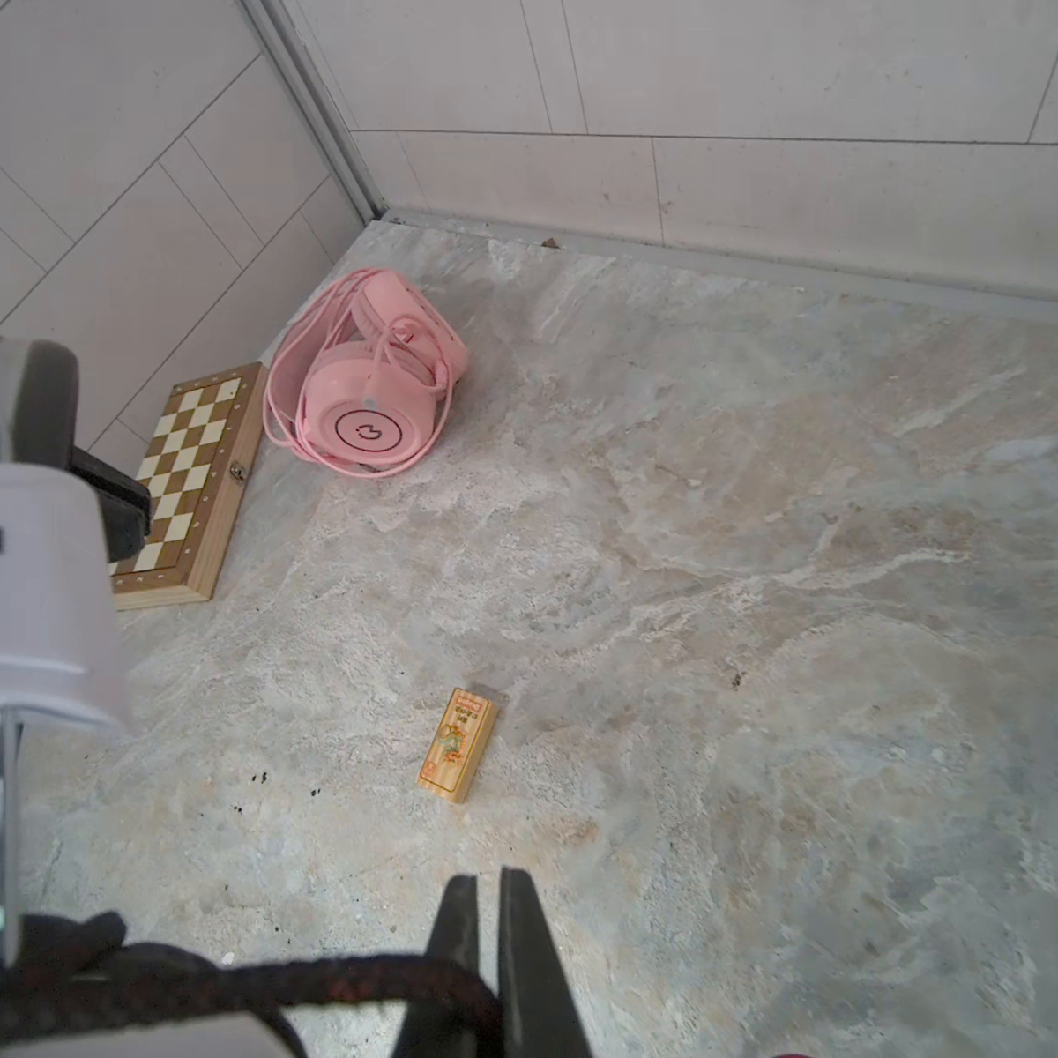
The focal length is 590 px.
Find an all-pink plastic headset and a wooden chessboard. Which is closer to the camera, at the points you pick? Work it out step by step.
All-pink plastic headset: pixel (370, 430), depth: about 46.7 cm
Wooden chessboard: pixel (191, 486), depth: about 55.7 cm
Depths: 46.7 < 55.7
Answer: all-pink plastic headset
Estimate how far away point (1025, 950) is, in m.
0.245
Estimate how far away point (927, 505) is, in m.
0.335
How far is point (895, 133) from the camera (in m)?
0.366
